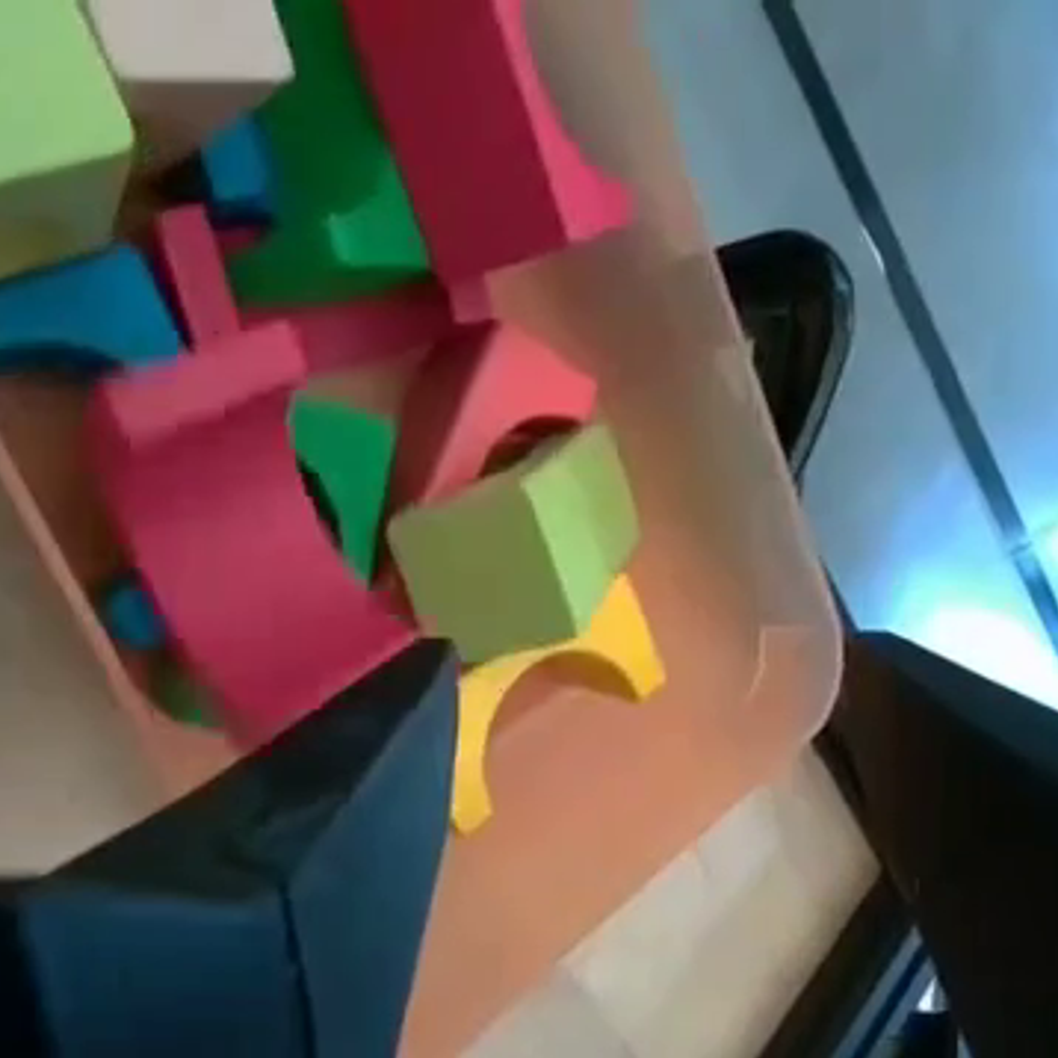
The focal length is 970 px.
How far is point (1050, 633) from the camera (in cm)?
195.0
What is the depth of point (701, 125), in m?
1.41
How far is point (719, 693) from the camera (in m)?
0.22
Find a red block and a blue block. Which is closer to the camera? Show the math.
Red block: pixel (492, 388), depth ≈ 19.4 cm
Blue block: pixel (72, 314), depth ≈ 14.0 cm
Compare the depths: 14.0 < 19.4
Answer: blue block
